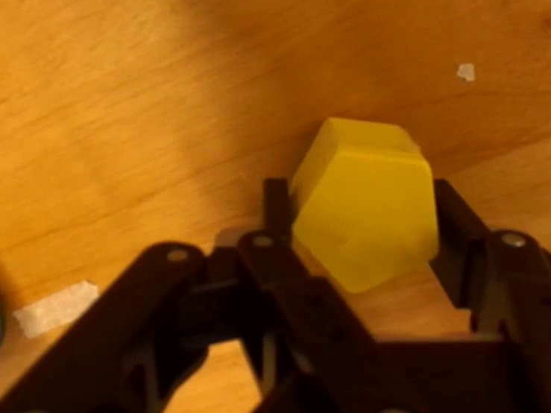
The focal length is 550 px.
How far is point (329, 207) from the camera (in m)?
0.144
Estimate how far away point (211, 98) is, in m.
0.182
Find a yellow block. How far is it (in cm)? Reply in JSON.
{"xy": [363, 189], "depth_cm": 14.2}
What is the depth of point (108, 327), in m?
0.095
